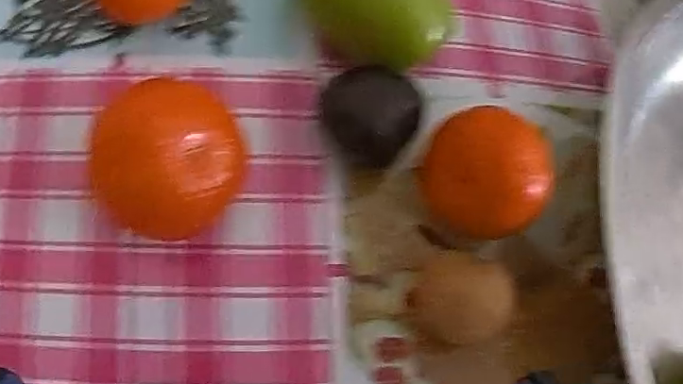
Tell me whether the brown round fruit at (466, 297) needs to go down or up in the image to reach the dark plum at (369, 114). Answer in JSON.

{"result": "up"}

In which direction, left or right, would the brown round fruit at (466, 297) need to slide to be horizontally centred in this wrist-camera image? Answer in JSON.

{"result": "left"}

